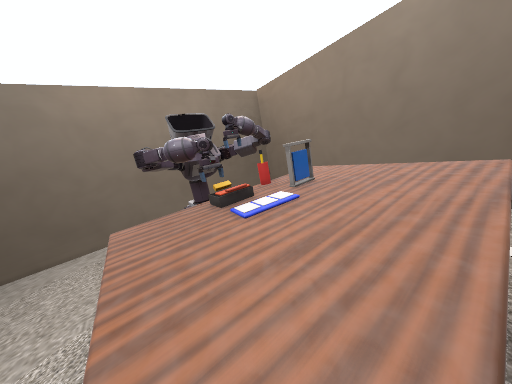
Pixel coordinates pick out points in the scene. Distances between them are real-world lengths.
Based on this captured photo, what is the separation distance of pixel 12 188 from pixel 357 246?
352.3 centimetres

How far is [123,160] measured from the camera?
272.1 centimetres

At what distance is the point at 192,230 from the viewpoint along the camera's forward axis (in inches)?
25.91

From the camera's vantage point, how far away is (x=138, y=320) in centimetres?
31.1

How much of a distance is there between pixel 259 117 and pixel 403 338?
14.193ft

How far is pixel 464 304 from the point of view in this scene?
0.238m

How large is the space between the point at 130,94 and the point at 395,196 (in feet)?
11.347

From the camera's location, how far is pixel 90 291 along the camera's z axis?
5.607 ft

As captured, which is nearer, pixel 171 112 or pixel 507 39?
pixel 507 39

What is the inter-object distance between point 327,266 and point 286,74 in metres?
3.693

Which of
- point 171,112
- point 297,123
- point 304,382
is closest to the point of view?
point 304,382

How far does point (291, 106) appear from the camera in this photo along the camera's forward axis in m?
3.367

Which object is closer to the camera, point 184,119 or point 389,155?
point 184,119

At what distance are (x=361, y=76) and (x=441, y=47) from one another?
2.439 feet

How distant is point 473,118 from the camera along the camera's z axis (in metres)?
1.760

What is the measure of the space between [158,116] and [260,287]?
11.011 feet

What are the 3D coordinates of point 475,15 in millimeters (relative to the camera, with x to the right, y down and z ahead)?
(1919, -1543, 1591)

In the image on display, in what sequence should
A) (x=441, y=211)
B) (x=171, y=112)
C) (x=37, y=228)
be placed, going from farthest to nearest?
1. (x=171, y=112)
2. (x=37, y=228)
3. (x=441, y=211)

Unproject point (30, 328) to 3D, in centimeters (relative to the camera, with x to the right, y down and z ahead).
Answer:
(-172.6, 104.5, 139.3)

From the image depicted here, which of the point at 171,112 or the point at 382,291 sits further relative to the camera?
the point at 171,112

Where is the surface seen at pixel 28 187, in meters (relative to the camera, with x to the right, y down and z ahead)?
(-2.746, -0.054, 2.197)

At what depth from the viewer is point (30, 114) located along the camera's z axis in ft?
7.083

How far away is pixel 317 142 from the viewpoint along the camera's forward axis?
3158mm
